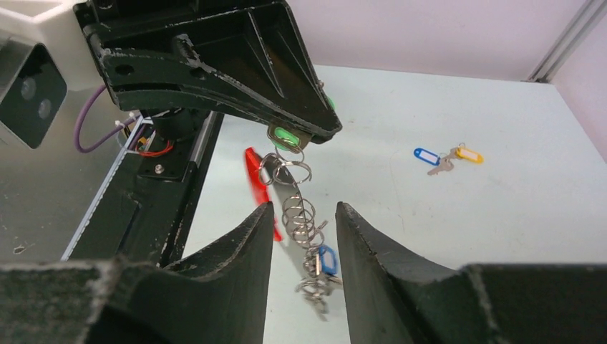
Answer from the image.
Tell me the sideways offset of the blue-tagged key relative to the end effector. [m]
right 0.209

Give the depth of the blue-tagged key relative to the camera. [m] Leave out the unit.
0.535

